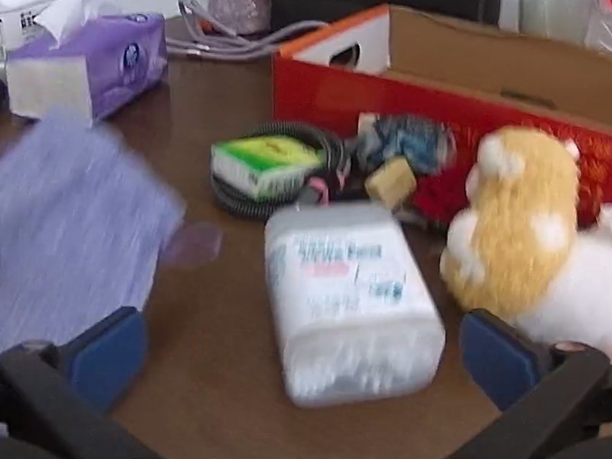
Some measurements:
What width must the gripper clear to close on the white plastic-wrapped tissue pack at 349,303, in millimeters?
Width-wise, the white plastic-wrapped tissue pack at 349,303 comes in at 62 mm.
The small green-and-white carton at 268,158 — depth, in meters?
Measured from the camera, the small green-and-white carton at 268,158 is 0.335 m away.
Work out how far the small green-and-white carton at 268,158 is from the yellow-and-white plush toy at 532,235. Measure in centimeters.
The direct distance between the small green-and-white carton at 268,158 and the yellow-and-white plush toy at 532,235 works out to 17.2 cm.
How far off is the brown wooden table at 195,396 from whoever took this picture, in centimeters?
The brown wooden table at 195,396 sits 21.0 cm from the camera.
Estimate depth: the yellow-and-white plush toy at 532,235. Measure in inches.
The range from the camera to the yellow-and-white plush toy at 532,235 is 8.5 in.
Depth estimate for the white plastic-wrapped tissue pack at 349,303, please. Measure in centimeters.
The distance between the lens and the white plastic-wrapped tissue pack at 349,303 is 20.5 cm.
